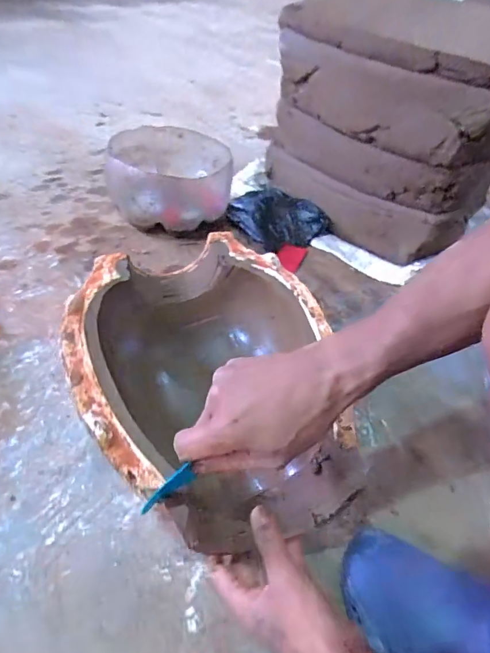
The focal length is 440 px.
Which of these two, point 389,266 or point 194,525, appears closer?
point 194,525

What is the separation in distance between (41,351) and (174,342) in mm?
198

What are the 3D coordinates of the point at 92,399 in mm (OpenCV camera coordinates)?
(-151, 72, 416)

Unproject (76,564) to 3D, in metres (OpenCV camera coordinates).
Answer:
(-0.171, 0.240, 0.419)

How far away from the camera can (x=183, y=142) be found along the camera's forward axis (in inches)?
37.97

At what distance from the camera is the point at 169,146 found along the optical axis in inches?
37.74

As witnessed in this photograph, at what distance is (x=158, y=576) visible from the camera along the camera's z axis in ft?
1.40

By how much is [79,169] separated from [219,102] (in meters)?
0.68

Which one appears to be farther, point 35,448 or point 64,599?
point 35,448

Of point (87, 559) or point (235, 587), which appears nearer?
point (235, 587)

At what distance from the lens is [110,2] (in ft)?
7.62

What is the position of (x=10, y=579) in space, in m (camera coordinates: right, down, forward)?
(-0.231, 0.247, 0.400)

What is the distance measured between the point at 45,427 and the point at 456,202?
762mm

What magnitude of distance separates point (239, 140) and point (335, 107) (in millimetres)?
569

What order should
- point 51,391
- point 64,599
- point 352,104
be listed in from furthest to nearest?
point 352,104 > point 51,391 > point 64,599

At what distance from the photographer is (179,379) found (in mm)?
612

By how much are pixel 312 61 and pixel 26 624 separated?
2.930ft

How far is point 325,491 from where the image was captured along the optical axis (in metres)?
0.41

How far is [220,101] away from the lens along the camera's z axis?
5.030 feet

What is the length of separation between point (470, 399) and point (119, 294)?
0.52m

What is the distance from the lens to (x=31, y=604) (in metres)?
0.39

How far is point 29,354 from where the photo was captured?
23.86 inches

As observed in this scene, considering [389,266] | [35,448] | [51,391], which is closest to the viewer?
[35,448]
